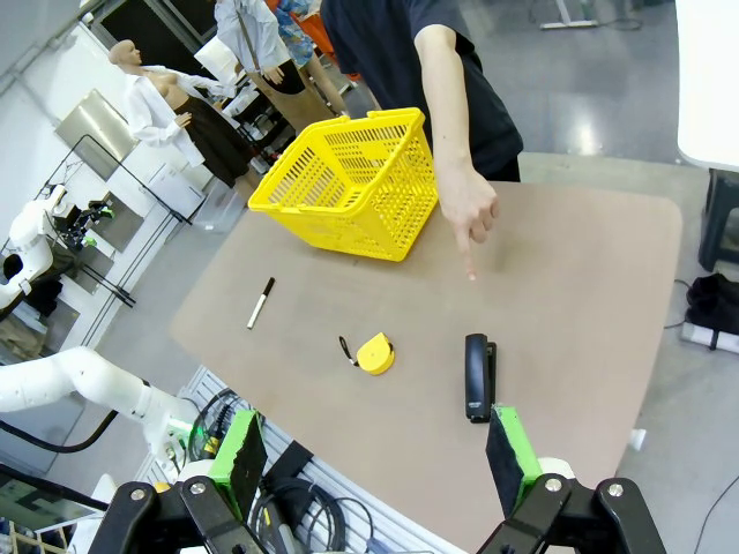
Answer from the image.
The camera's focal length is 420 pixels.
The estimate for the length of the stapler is 4.7 in.
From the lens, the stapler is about 20.7 in away.
